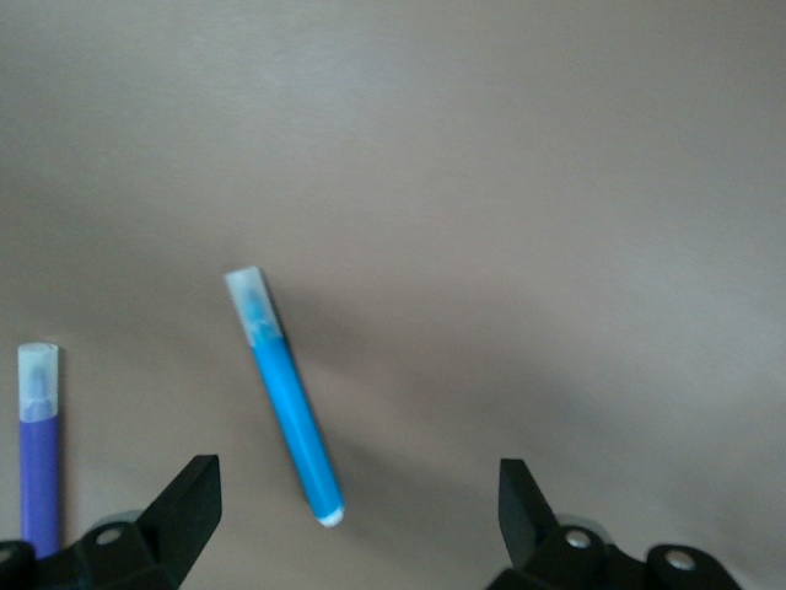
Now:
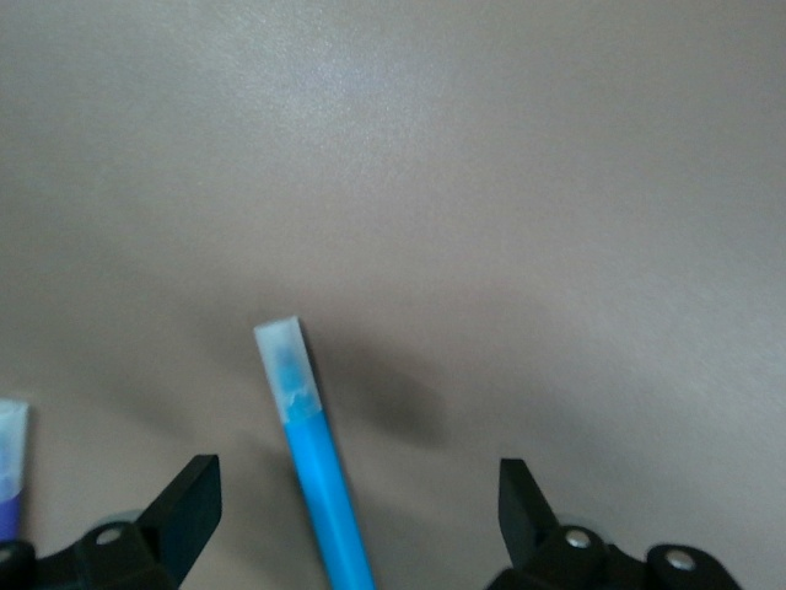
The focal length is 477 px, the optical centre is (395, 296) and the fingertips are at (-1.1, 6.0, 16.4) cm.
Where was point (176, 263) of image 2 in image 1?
[164, 230]
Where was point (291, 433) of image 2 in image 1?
[258, 354]
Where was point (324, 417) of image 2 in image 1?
[285, 344]
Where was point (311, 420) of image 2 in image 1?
[272, 344]
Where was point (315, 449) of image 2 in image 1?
[277, 366]
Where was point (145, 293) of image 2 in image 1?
[141, 254]
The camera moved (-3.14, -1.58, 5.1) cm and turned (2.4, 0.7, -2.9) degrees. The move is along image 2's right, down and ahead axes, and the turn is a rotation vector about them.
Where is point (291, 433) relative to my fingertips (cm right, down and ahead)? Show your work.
Same point in image 1: (258, 354)
Lens distortion: small
Corrected for the turn = (258, 354) rotated by (-2.4, -0.7, 2.9) degrees = (248, 367)
Disparity in y = 367 - 433 = -66 px
Pixels from centre = 367 - 296 = 71 px
Depth = (focal length · move down - pixels from centre · move ahead) / disparity = (477 · (-1.58) - 71 · 5.1) / (-66) = (-753.66 - 362.1) / (-66) = -1115.76 / (-66) = 16.9 cm
Right of the camera = (x - centre x) · depth / focal length = (291 - 395) · 16.9 / 477 = -3.7 cm
Down from the camera = (y - centre y) · depth / focal length = (433 - 296) · 16.9 / 477 = 4.9 cm
From the fingertips = (right, down, depth) - fingertips = (-3.7, 4.9, 16.9) - (-1.1, 6.0, 16.4) = (-2.6, -1.1, 0.5) cm
Is that point where the fingertips would close? maybe
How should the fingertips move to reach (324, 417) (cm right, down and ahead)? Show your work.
Same point in image 1: (285, 344)
Lens distortion: small
Corrected for the turn = (285, 344) rotated by (-2.4, -0.7, 2.9) degrees = (275, 359)
Disparity in y = 359 - 417 = -58 px
Pixels from centre = 359 - 296 = 63 px
Depth = (focal length · move down - pixels from centre · move ahead) / disparity = (477 · (-1.58) - 63 · 5.1) / (-58) = (-753.66 - 321.3) / (-58) = -1074.96 / (-58) = 18.5 cm
Right of the camera = (x - centre x) · depth / focal length = (324 - 395) · 18.5 / 477 = -2.8 cm
Down from the camera = (y - centre y) · depth / focal length = (417 - 296) · 18.5 / 477 = 4.7 cm
From the fingertips = (right, down, depth) - fingertips = (-2.8, 4.7, 18.5) - (-1.1, 6.0, 16.4) = (-1.7, -1.3, 2.1) cm
Is that point where the fingertips would close? no
